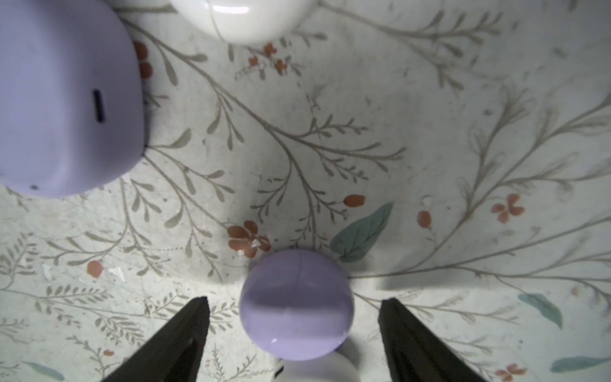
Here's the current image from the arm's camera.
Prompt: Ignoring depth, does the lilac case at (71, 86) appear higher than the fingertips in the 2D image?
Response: yes

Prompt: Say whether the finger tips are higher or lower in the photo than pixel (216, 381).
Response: higher

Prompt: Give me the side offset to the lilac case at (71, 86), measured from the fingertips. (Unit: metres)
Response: 0.057 metres to the left

